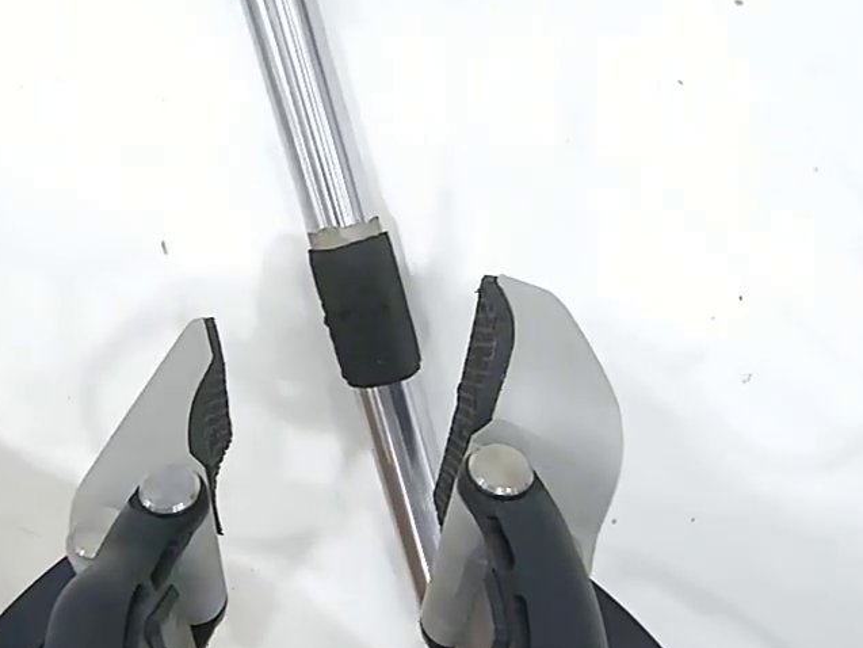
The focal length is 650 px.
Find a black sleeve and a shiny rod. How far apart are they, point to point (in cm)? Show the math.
Black sleeve: at (362, 308), depth ≈ 14.0 cm
Shiny rod: at (283, 22), depth ≈ 13.2 cm
Gap in the image plane ≈ 6.1 cm
Depth gap = 14.0 - 13.2 = 0.8 cm
Total distance = √(gap in the image plane² + depth gap²) = √(6.1² + 0.8²) = 6.2 cm
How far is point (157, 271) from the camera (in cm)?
17.0
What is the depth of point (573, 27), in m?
0.132
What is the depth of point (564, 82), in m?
0.135
